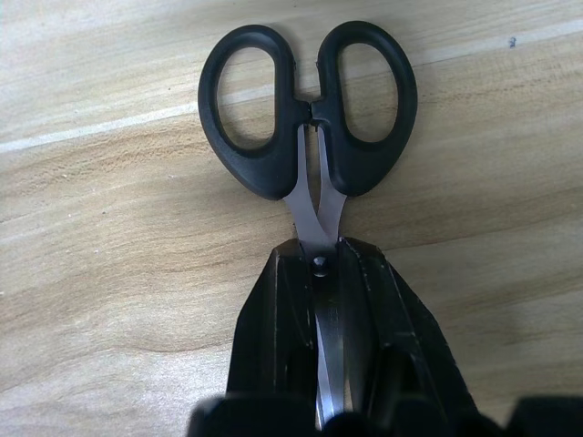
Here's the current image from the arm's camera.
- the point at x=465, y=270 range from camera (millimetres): 109
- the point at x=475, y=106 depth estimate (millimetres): 114
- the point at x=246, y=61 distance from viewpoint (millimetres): 118
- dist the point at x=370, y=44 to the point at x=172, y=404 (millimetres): 129
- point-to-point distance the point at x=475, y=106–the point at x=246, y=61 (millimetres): 75
